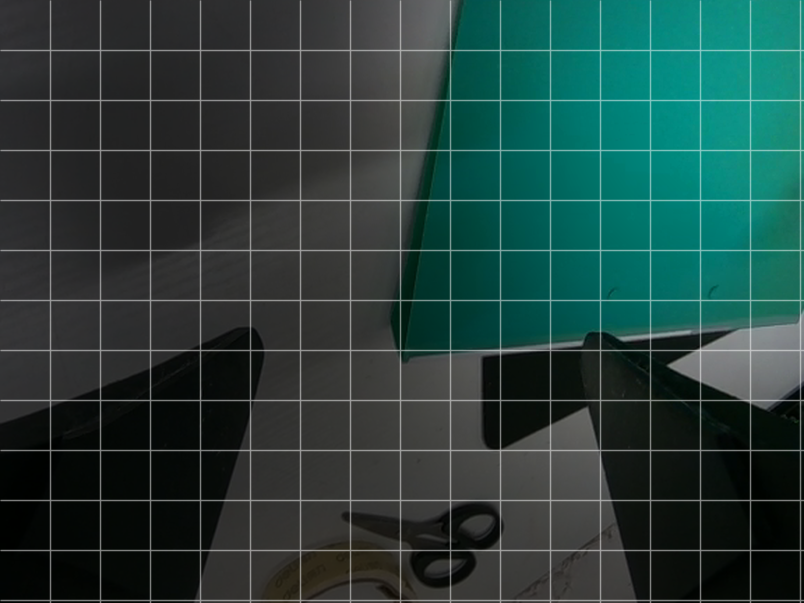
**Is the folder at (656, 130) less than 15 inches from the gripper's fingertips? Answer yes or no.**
Yes.

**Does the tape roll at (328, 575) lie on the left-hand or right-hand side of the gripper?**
Left.

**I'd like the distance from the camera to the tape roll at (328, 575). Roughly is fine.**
~10 inches.

